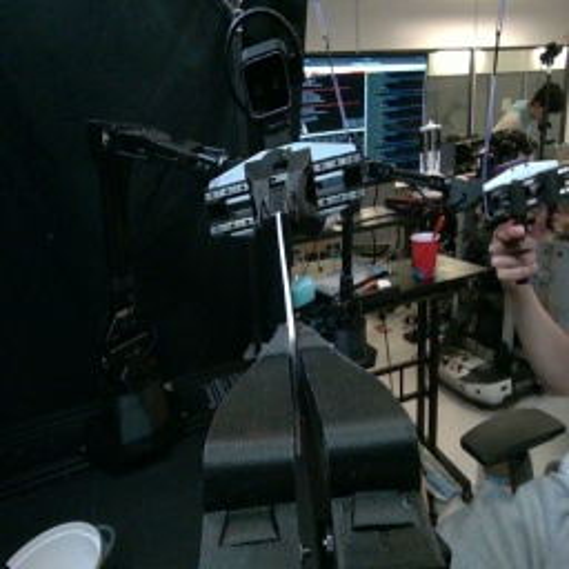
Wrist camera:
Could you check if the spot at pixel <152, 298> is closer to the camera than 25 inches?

Nope

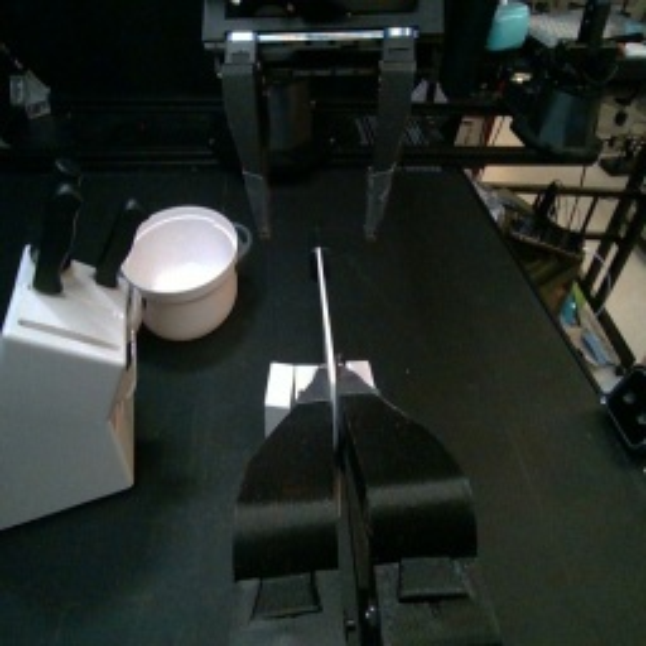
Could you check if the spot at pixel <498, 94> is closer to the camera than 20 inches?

Nope

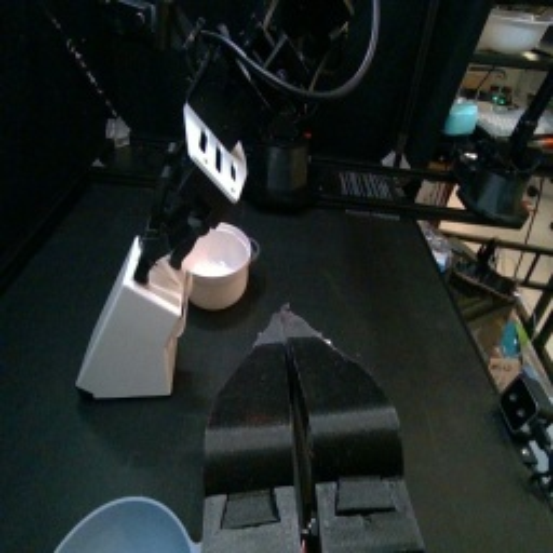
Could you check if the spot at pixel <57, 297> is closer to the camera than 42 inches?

Yep

